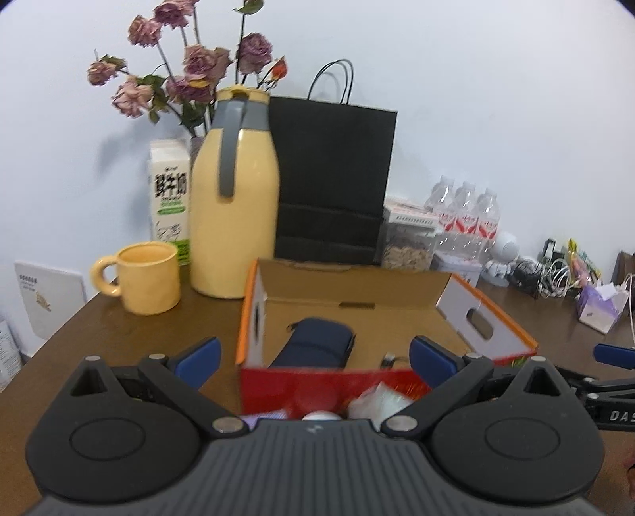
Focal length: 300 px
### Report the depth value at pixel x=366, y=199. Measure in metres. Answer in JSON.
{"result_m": 0.527}

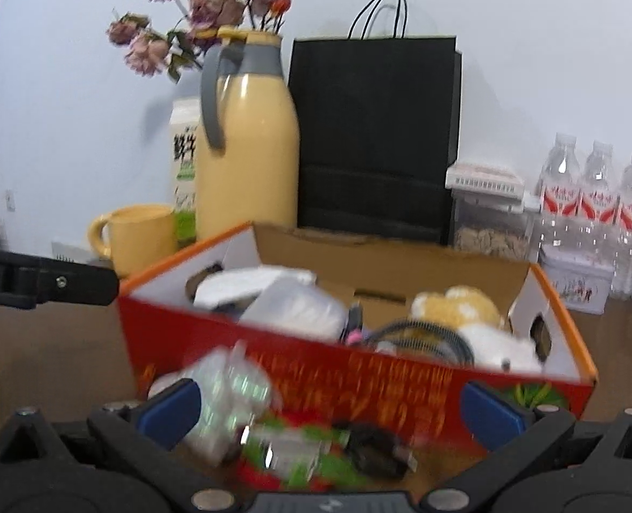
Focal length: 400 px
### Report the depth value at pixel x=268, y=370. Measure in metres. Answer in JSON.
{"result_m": 0.239}

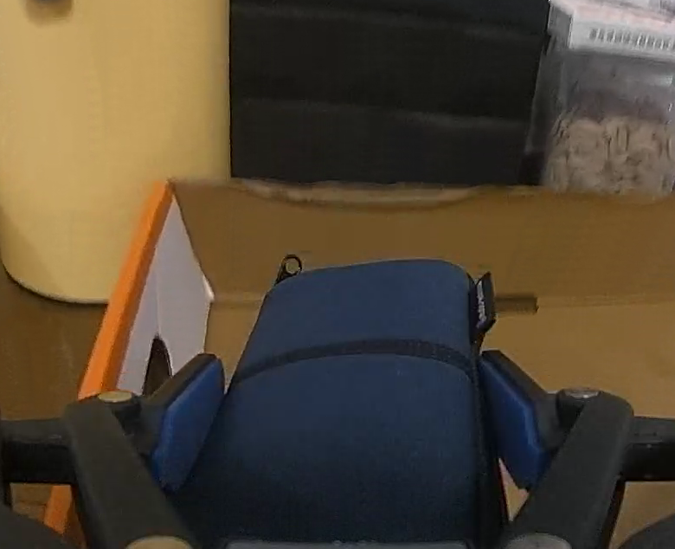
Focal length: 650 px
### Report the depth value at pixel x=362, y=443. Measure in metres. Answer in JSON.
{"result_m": 0.113}

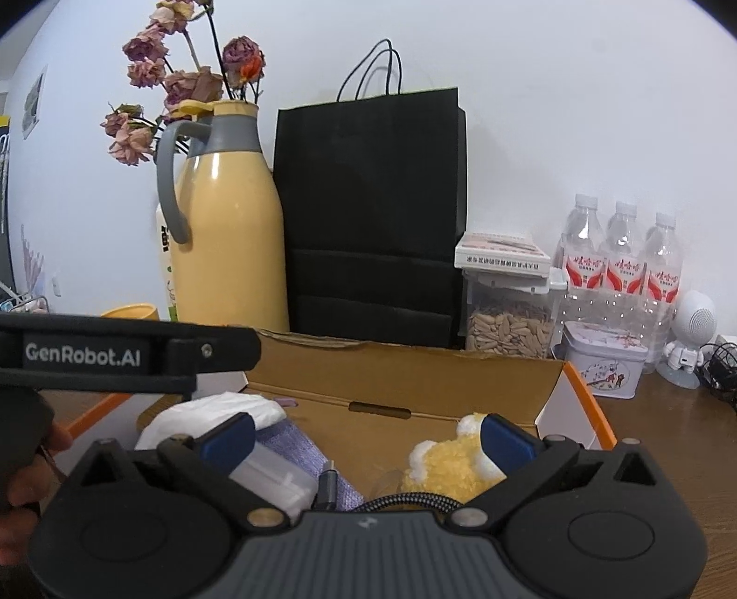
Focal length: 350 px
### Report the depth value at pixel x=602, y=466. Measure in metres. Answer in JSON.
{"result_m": 0.065}

